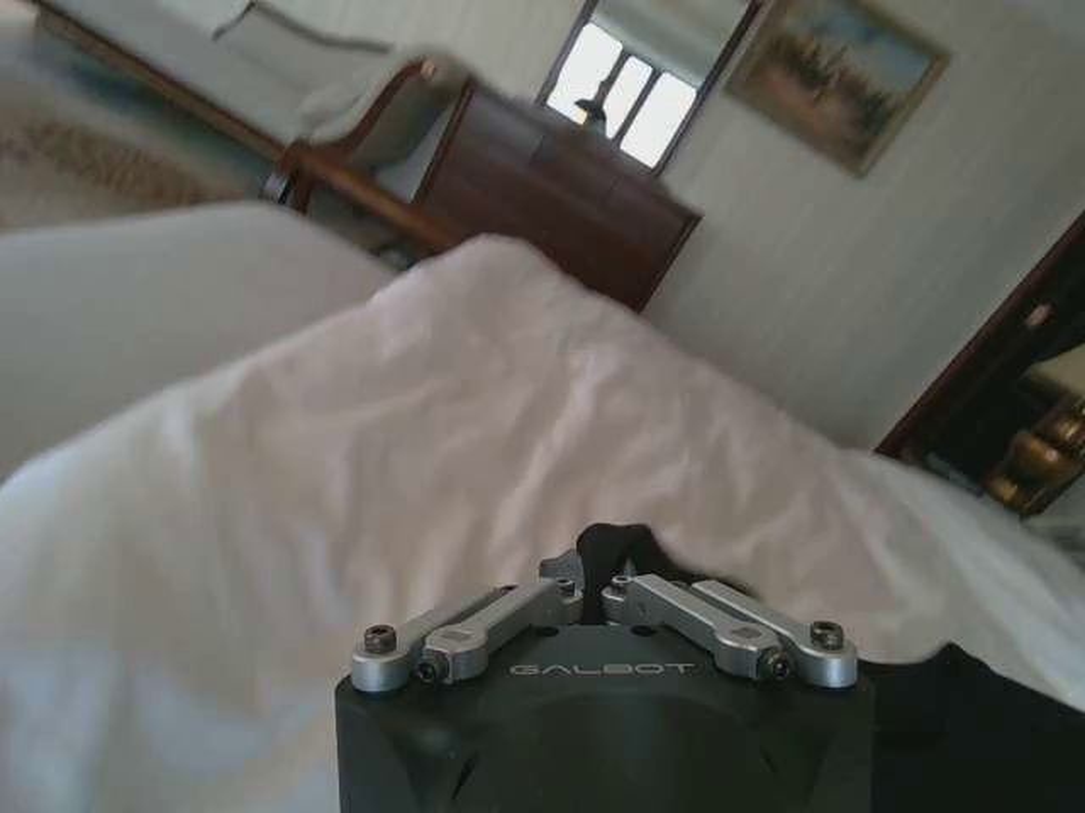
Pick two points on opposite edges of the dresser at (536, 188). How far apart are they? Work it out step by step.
Physical size ≈ 111.9 cm
Edges: (440, 143), (676, 255)
Size in the image = √((676 - 440)² + (255 - 143)²) = 261 px
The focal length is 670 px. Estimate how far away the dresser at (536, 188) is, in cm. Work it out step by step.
Distance from the camera = focal length · physical size / size in the image = 670 · 111.9 / 261 = 287.3 cm
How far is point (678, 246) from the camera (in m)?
2.903
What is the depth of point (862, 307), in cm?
335.7
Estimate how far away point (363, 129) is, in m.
2.625
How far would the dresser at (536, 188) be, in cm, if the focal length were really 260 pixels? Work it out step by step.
Distance from the camera = focal length · physical size / size in the image = 260 · 111.9 / 261 = 111.5 cm
